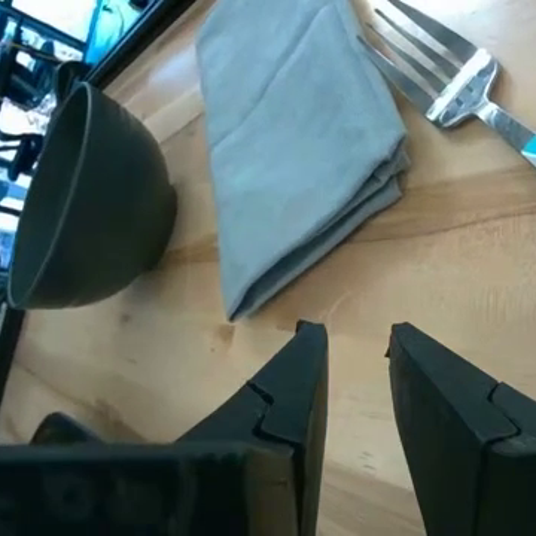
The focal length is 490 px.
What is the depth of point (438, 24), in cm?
18.0
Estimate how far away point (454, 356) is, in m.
0.088
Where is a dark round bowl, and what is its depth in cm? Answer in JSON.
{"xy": [97, 218], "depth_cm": 26.5}
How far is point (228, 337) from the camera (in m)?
0.241
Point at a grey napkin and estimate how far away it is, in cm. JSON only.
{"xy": [302, 118], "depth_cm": 22.3}
